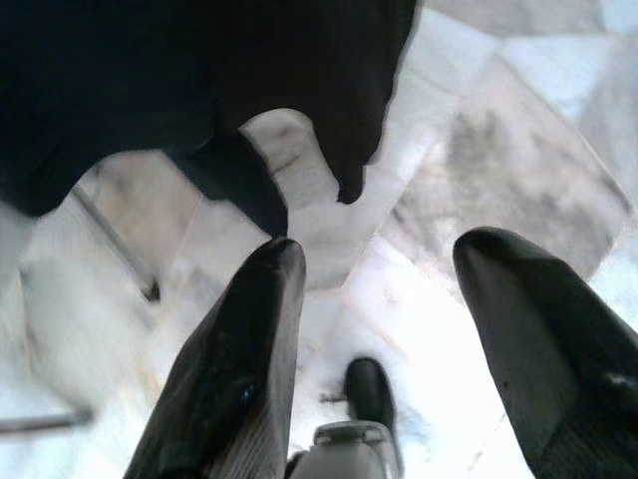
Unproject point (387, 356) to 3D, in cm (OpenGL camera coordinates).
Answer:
(10.8, -19.5, -62.2)

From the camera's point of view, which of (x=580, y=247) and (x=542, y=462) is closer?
(x=542, y=462)

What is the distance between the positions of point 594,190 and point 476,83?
254 millimetres

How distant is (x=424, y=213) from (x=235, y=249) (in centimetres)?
32.6

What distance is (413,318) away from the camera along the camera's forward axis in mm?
625

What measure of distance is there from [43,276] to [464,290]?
891mm

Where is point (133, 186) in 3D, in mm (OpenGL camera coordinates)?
(-356, 87, -768)

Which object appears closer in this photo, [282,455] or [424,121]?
[282,455]

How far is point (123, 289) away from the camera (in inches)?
28.76

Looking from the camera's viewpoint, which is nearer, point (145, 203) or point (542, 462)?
point (542, 462)

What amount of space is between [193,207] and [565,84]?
66.7 cm

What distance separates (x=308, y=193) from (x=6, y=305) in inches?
25.12

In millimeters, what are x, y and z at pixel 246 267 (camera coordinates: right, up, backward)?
(-14, -7, -76)

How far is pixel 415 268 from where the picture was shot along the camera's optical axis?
63.9 cm

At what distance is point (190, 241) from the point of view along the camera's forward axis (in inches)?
28.30

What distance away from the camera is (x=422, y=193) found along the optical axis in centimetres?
65.8

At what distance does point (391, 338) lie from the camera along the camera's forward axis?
626 mm

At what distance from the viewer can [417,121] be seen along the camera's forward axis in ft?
2.230

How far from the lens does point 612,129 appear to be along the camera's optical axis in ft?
2.060

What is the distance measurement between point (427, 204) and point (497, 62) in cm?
27.4

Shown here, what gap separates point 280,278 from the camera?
2.87 inches
